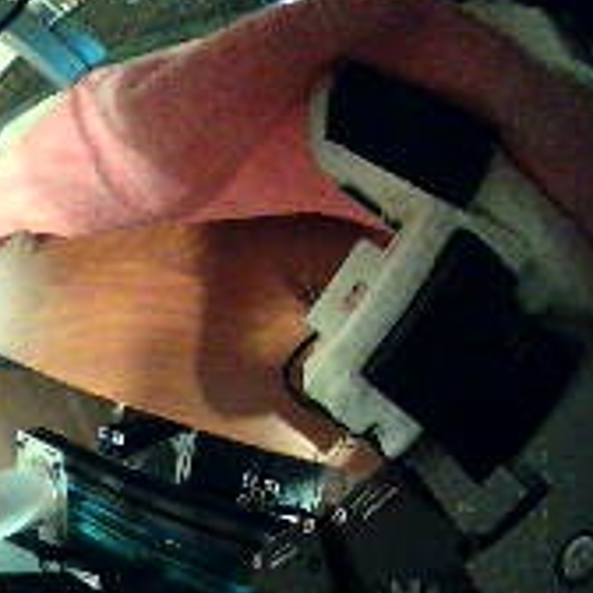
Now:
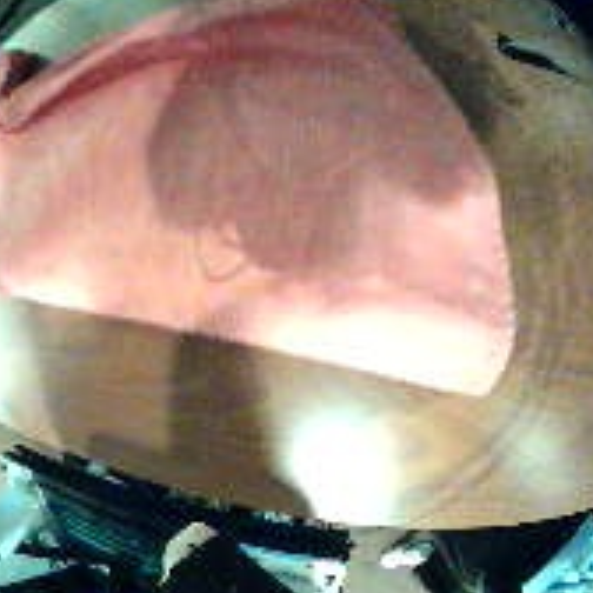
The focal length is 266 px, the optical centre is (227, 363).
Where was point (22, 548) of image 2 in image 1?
[17, 538]
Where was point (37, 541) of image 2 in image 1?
[36, 533]
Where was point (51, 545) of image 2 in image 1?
[49, 541]
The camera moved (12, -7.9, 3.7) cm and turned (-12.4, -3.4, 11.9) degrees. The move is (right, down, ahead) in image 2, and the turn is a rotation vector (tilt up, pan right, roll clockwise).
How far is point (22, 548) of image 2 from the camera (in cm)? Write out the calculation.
Match in image 1: (17, 538)
Lens distortion: too large to triangulate
Depth by eye ≈ 36.4 cm
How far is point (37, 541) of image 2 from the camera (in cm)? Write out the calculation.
Match in image 1: (36, 533)
Lens distortion: too large to triangulate
Depth by eye ≈ 39.5 cm
